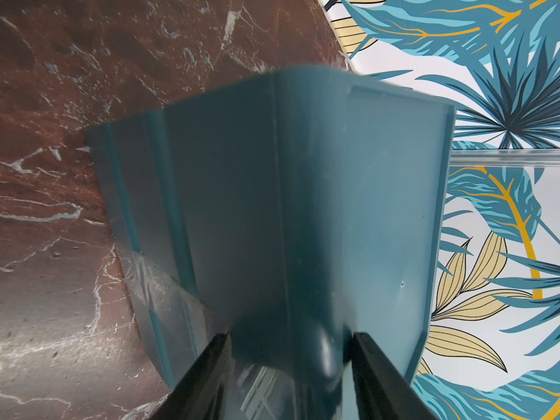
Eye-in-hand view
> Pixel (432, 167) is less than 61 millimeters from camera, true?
No
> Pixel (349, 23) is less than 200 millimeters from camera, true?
No
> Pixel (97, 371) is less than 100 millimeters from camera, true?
No
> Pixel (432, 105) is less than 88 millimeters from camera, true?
No
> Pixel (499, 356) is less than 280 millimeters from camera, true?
No
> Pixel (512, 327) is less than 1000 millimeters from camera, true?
Yes
